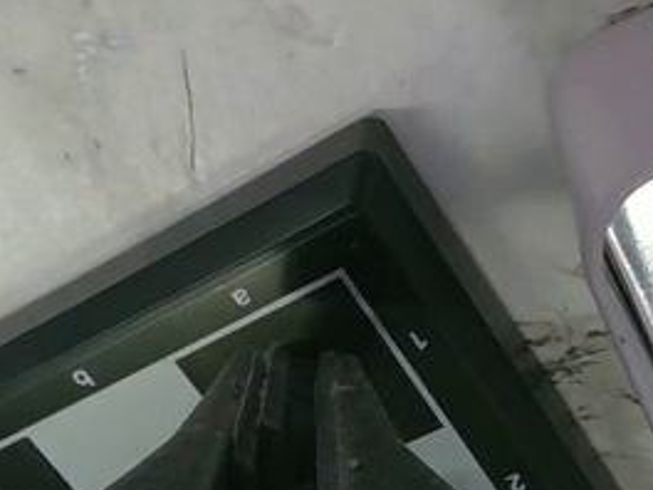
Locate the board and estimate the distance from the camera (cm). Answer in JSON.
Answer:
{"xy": [102, 399], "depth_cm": 17.9}

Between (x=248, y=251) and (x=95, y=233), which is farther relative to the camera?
(x=95, y=233)

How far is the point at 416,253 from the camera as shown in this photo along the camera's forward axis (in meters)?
0.161

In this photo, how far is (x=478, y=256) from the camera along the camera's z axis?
0.579 ft

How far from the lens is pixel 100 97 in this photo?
17.2cm

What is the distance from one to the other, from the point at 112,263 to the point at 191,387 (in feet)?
0.086

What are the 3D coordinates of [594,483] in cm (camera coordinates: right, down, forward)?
(4.5, 4.0, 18.1)

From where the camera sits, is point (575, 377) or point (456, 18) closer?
point (456, 18)

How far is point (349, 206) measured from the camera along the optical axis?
0.157 metres

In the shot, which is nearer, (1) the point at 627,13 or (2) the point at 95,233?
(1) the point at 627,13

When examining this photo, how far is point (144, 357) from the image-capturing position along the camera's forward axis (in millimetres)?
174

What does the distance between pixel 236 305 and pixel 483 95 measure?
50 mm

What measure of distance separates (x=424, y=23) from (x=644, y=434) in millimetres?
84

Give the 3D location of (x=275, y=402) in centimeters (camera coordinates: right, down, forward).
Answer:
(-0.6, 2.0, 13.8)

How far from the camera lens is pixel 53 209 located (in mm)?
182

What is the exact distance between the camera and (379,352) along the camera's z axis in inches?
6.62

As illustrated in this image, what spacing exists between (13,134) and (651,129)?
104 mm

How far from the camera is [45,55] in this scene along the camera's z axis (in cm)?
17.0
